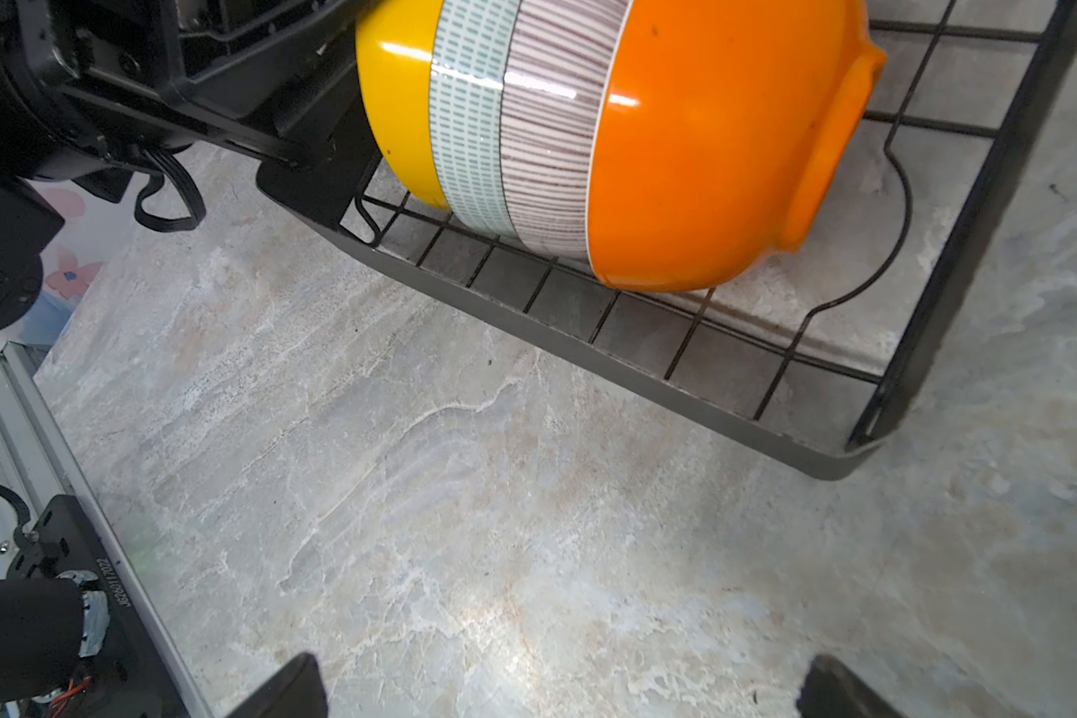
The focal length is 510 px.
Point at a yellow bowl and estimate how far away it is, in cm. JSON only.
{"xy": [397, 27], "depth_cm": 16.0}
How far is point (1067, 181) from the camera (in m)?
0.18
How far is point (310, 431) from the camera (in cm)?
29.9
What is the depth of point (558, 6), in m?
0.14
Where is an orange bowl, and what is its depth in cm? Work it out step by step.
Location: (748, 65)
Edge pixels: (609, 83), (844, 146)
Size in pixels = √((844 - 609)² + (146 - 83)²) = 243 px
Actual size ≈ 6.7 cm
Distance from the camera = focal length × actual size / size in pixels = 510 × 6.7 / 243 = 14.1 cm
